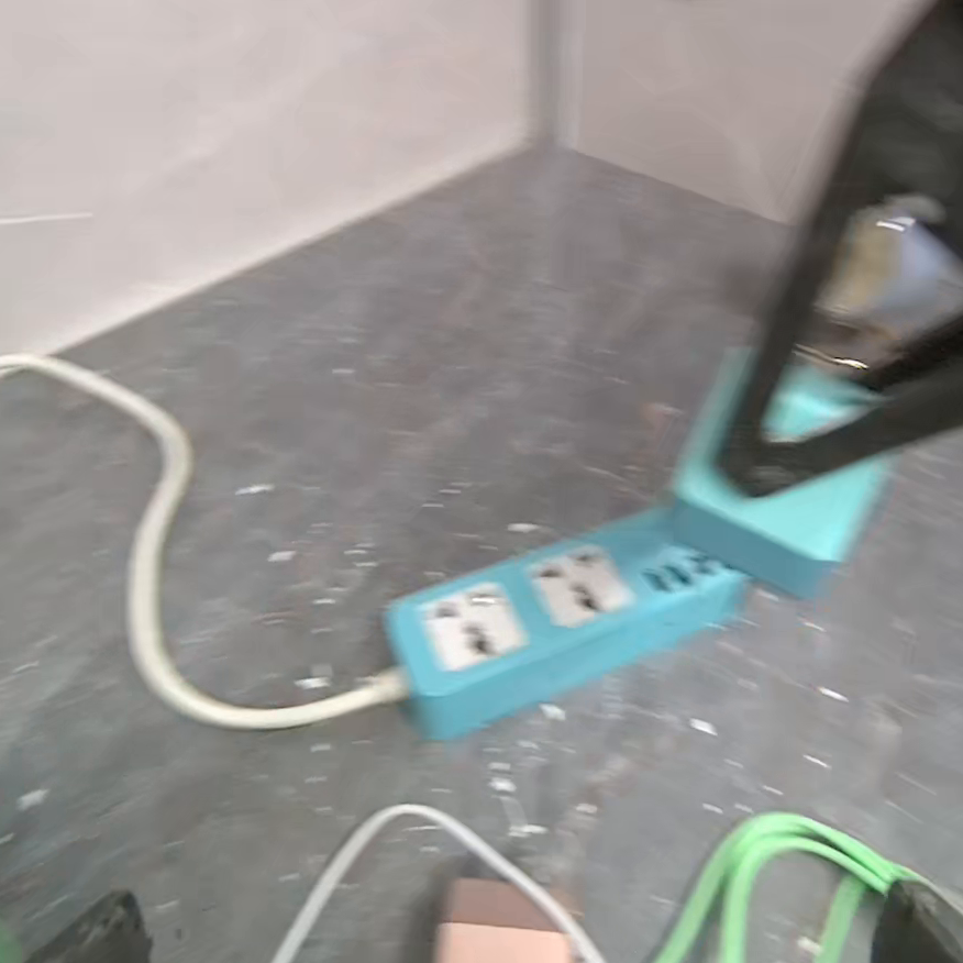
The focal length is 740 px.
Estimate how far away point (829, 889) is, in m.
0.26
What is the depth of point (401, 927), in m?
0.26
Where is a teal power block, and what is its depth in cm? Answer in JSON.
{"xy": [488, 653], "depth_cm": 29.8}
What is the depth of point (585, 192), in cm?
66.5
